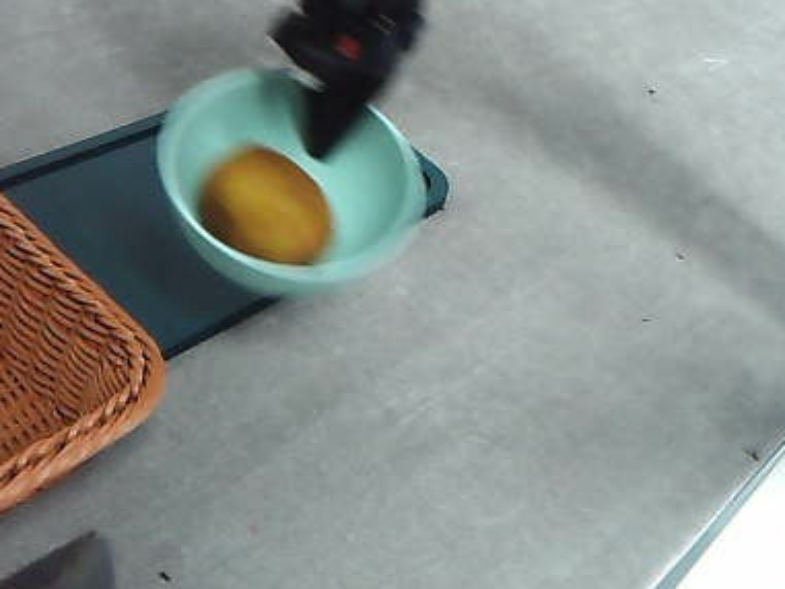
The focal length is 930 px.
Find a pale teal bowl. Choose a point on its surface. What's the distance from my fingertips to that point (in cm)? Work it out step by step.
Where the fingertips would meet: at (468, 553), depth ~ 12.3 cm
Pale teal bowl: at (369, 178), depth ~ 54.2 cm
Ahead = object depth - fingertip depth = 54.2 - 12.3 = 41.9 cm
Right of the fingertips ~ -5.4 cm
Down from the fingertips ~ -11.7 cm
Total distance = sqrt(ahead**2 + right**2 + down**2) = sqrt(41.9**2 + (-5.4)**2 + (-11.7)**2) = 43.8 cm
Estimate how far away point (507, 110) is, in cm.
70.9
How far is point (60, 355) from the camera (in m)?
0.429
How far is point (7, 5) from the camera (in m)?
0.654
